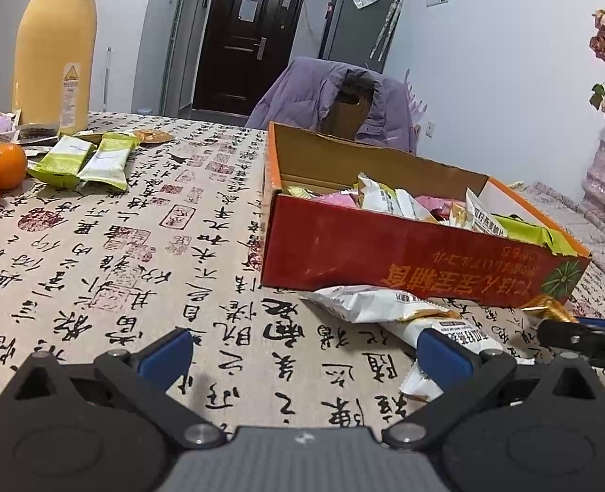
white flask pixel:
No white flask visible.
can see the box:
True.
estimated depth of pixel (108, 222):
26.8 centimeters.
